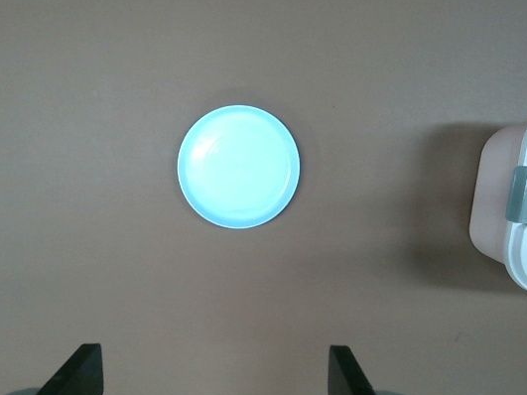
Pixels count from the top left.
Hey, how wide's the blue plate at (238,167)? Report lengths in centimeters. Digits only.
18.7
How much distance separates the camera from the box at (526,200)? Report lengths in centimeters. Digits only.
43.3
